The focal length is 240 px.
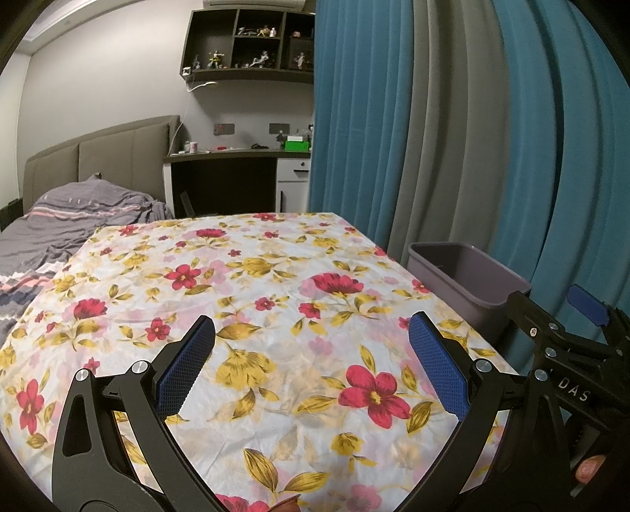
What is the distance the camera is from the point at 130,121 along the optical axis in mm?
1319

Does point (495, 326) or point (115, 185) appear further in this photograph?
point (115, 185)

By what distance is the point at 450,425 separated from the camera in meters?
0.17

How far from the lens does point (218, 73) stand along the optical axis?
126.9 centimetres

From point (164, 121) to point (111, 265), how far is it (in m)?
1.59

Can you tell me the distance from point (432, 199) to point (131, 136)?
1918 mm

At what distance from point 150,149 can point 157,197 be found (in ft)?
1.19

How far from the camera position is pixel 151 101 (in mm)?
1325

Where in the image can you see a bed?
(58, 228)

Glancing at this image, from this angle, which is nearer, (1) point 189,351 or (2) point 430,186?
(1) point 189,351

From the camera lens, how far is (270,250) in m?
0.50

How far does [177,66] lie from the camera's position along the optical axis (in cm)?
126.5

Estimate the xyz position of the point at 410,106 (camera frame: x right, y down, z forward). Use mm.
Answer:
(289, -424, 567)

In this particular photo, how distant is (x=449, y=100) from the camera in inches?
18.00

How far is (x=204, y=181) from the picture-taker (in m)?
1.56

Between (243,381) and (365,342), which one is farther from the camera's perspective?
(365,342)

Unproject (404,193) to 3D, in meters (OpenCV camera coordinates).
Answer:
(0.273, -0.168, 0.655)

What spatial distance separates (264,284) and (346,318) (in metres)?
0.15
